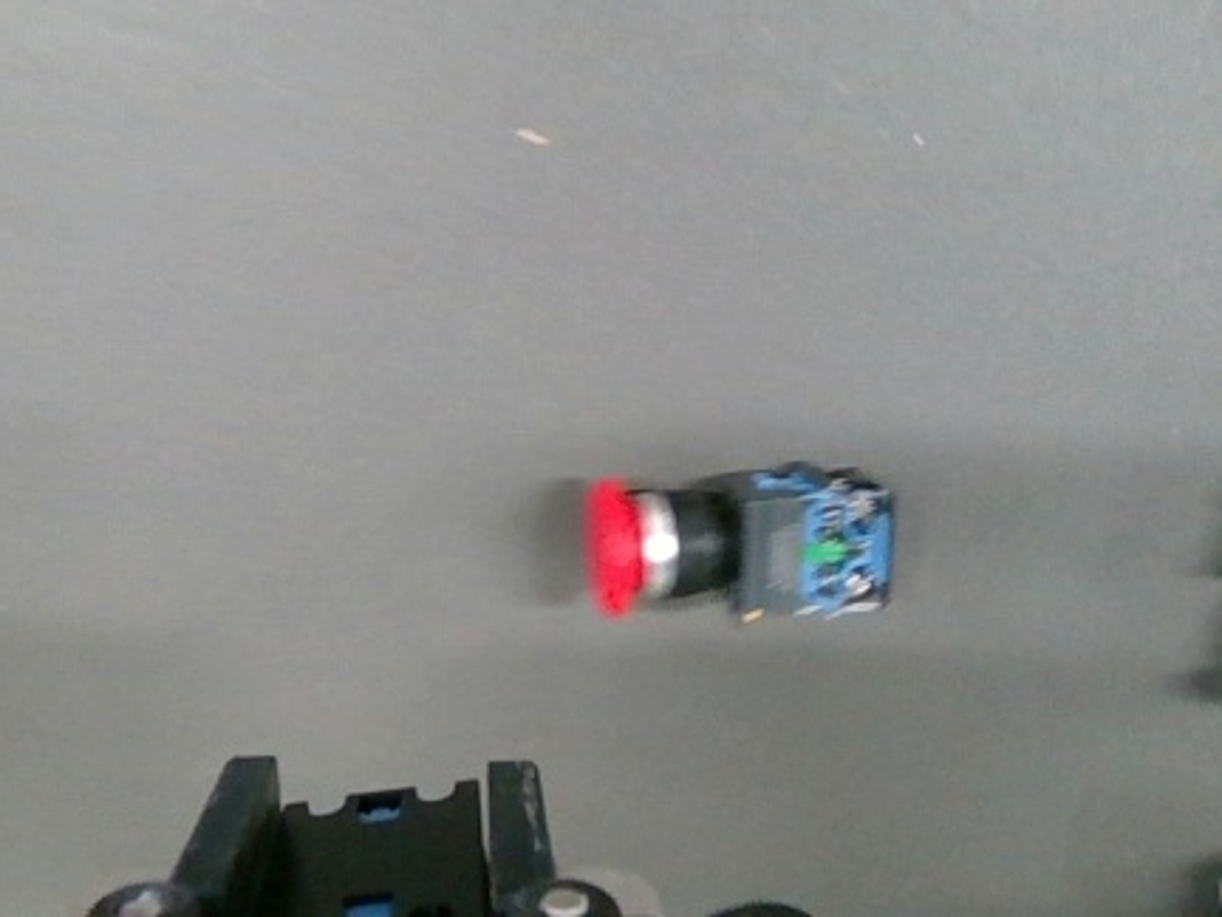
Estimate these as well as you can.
Q1. how long is the red button near (742, 547) actually, not in the image
A1. Maybe 8.3 cm.

Q2. distance from camera to the red button near (742, 547)?
A2. Around 29.1 cm.

Q3. What gripper opening do I need for the red button near (742, 547)?
A3. Around 4.0 cm, I'd say.

